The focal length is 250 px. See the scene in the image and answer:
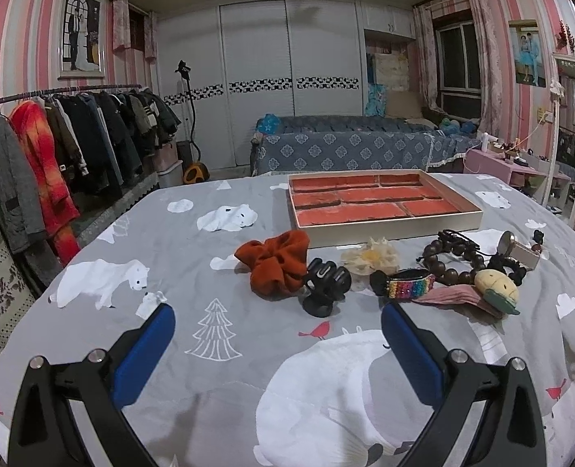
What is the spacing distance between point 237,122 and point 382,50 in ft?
8.390

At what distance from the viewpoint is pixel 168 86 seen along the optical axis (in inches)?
111.71

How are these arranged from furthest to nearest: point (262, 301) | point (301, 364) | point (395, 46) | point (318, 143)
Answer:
point (395, 46) → point (318, 143) → point (262, 301) → point (301, 364)

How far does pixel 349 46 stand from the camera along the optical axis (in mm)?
2741

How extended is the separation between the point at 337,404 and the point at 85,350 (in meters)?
0.255

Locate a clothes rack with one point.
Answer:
(58, 143)

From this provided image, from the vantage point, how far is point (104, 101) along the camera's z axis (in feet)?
4.036

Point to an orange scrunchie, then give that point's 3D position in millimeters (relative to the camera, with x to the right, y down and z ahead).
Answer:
(276,262), at (-11, 30, 255)

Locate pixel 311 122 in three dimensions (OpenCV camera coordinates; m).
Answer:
(0.323, -1.432, 3.009)

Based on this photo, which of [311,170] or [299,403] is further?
[311,170]

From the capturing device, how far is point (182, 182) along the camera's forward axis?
9.845 feet

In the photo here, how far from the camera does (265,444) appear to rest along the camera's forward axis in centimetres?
12.6

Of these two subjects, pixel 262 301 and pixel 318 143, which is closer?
pixel 262 301

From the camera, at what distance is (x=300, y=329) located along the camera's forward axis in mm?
224

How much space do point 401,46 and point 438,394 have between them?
14.709ft

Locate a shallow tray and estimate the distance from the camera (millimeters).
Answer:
(392, 232), 338 millimeters

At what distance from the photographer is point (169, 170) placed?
2.647m

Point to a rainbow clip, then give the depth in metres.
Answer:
(408, 287), 0.231 metres

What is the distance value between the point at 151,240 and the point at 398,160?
168.6cm

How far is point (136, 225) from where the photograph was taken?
1.384ft

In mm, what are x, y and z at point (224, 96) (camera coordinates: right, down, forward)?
(-871, -1918, 3038)

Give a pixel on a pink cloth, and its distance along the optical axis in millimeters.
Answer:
[458, 295], 210 millimeters

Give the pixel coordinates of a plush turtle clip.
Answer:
(497, 286)
